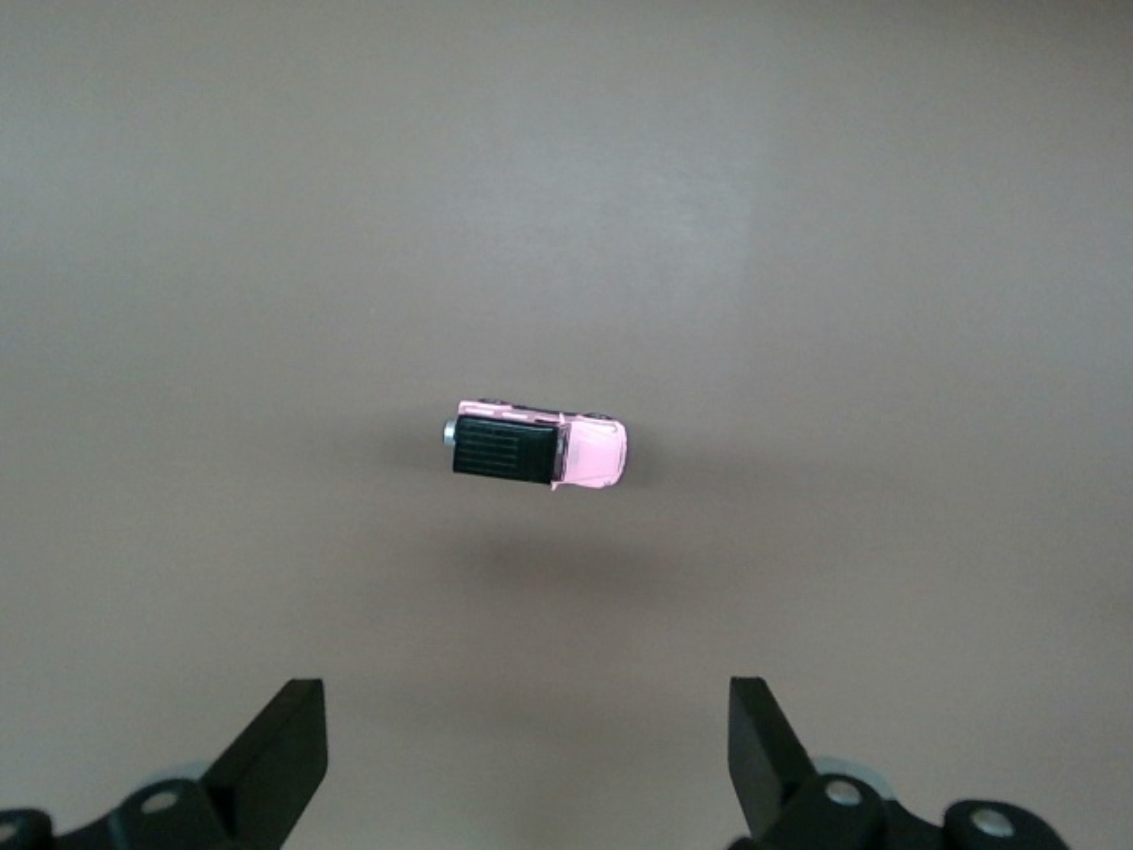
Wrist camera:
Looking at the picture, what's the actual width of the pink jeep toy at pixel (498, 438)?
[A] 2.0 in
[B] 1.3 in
A
